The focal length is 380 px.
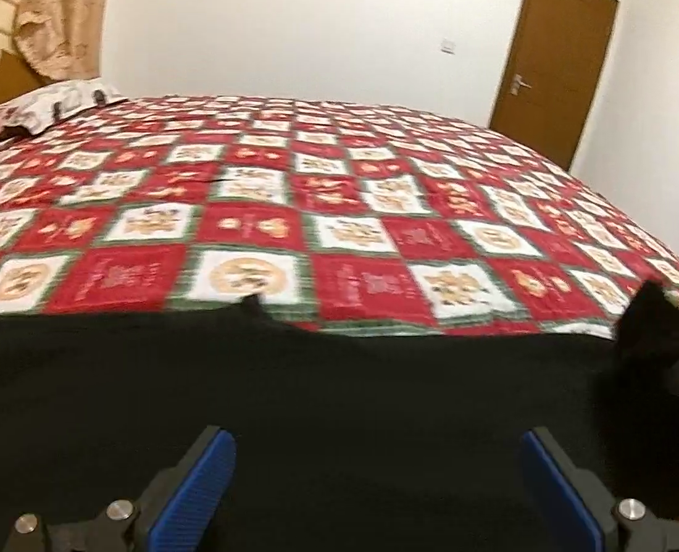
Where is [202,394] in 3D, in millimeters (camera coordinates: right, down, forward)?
(-69, 56, 171)

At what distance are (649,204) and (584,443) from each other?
8.667 ft

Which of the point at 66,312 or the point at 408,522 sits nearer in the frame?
the point at 408,522

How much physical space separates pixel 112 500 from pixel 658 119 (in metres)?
3.027

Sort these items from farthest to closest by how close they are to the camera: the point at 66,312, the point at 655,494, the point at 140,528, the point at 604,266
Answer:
1. the point at 604,266
2. the point at 66,312
3. the point at 655,494
4. the point at 140,528

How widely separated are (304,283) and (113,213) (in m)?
0.224

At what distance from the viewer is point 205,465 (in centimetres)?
8.9

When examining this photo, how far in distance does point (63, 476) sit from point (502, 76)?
287.3 centimetres

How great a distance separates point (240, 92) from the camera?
204.4cm

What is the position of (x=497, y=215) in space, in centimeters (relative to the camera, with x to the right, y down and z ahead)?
(21.4, -8.8, 48.3)

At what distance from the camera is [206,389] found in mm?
173

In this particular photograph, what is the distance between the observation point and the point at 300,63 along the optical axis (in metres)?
2.023

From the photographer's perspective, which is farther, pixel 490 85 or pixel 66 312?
pixel 490 85

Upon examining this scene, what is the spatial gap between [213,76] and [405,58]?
1173 millimetres

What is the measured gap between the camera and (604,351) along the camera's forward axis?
0.765ft

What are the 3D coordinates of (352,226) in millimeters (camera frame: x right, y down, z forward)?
(13, -49, 379)

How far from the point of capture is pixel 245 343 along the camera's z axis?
196 mm

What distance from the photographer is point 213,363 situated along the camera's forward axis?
18.5cm

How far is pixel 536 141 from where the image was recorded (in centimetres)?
246.3

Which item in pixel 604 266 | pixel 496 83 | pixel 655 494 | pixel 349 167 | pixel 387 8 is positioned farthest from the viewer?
pixel 496 83

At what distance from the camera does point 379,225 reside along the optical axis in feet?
1.295

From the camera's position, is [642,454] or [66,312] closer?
[642,454]

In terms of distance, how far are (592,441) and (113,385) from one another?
0.270m
